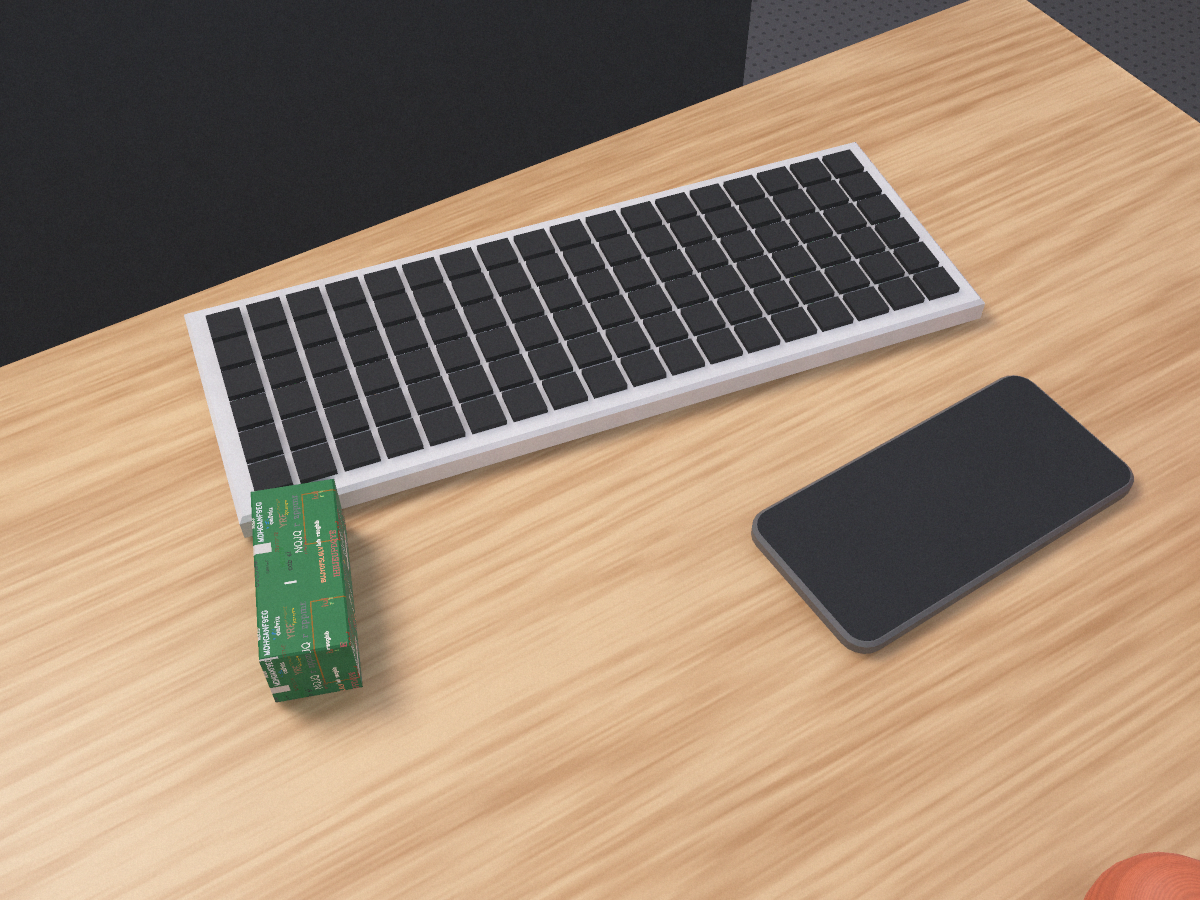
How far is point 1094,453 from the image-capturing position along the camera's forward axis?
573 millimetres

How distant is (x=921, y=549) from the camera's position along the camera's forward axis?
541 millimetres

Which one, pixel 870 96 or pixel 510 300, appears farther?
pixel 870 96

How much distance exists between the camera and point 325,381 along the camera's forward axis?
58.6 centimetres

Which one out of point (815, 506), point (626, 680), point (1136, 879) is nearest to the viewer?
point (1136, 879)

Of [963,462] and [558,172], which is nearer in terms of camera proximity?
[963,462]

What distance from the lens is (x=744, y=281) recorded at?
631mm

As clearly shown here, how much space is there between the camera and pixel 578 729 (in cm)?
49.9

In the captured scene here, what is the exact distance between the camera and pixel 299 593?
0.497m

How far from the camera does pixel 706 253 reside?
0.638m

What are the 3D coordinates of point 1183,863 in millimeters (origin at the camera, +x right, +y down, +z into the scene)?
(185, 131, 416)

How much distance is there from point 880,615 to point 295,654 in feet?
0.746

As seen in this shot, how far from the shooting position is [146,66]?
84.1cm

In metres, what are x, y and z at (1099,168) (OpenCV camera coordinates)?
(0.269, -0.152, 0.706)

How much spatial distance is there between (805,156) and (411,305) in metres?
0.227

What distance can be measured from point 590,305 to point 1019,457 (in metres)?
0.207

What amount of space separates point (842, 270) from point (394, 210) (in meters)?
0.504
